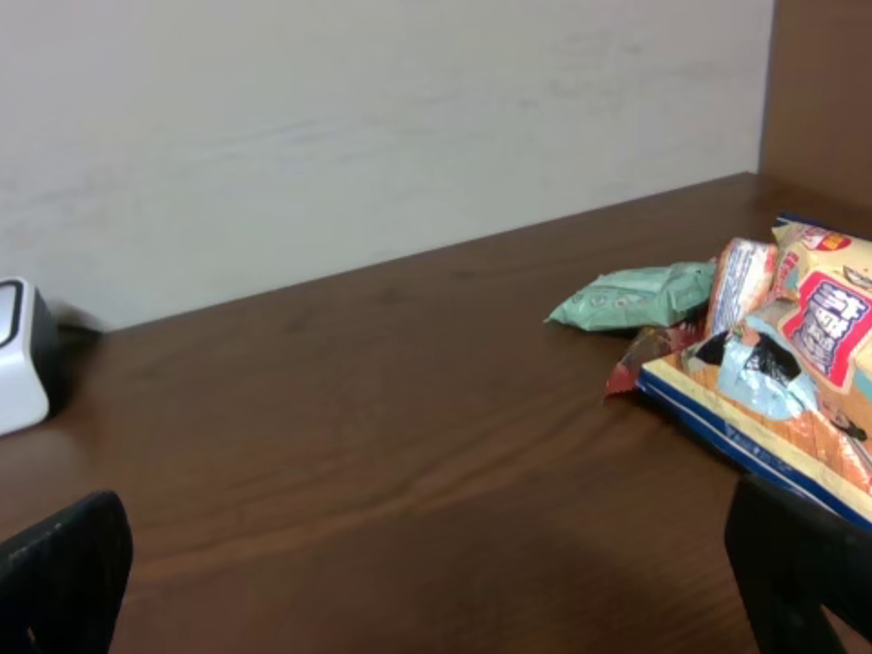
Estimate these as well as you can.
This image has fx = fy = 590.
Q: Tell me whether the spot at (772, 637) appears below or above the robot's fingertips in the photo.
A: below
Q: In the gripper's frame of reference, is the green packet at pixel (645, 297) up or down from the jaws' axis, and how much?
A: 8.1 centimeters down
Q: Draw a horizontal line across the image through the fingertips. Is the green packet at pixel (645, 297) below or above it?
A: above
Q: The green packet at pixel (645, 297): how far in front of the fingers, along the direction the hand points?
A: 30.8 centimeters
